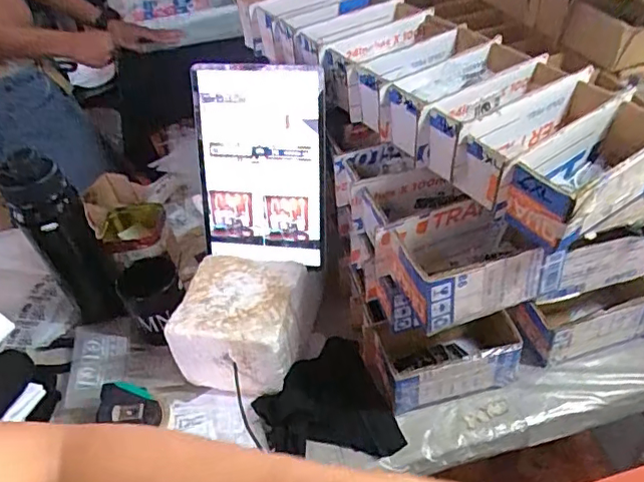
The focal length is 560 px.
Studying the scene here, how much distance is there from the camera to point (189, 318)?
0.667 m

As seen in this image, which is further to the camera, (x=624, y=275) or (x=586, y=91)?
(x=624, y=275)

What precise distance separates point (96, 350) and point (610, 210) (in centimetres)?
66.3

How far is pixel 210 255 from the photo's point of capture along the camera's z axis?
762 millimetres

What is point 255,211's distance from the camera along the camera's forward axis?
72.3 centimetres

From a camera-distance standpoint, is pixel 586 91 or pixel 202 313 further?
pixel 202 313

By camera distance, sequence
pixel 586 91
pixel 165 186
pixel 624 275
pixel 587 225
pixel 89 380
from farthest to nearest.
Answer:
pixel 165 186 → pixel 89 380 → pixel 624 275 → pixel 586 91 → pixel 587 225

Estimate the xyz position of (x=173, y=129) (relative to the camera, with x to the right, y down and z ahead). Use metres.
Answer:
(-0.347, -0.259, 1.329)

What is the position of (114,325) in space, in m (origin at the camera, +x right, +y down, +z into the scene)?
(-0.303, 0.124, 0.828)

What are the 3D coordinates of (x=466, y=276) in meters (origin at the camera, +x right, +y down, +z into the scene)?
(0.134, 0.033, 0.512)

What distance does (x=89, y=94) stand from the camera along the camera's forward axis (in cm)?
249.2

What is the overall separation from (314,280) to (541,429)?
0.336 metres

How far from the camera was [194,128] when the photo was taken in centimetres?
127.9

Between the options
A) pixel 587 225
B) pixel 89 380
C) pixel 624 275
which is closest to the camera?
pixel 587 225

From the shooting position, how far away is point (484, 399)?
663 mm

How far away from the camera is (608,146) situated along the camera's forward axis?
1.933 feet

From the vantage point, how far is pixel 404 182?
62.8 centimetres

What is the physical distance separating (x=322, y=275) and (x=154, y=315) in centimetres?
22.9

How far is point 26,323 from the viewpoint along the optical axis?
0.831 meters

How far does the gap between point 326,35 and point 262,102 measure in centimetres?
18.4

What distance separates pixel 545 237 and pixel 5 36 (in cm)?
126.2

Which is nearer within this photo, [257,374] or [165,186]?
[257,374]

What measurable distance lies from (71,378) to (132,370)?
0.079 metres
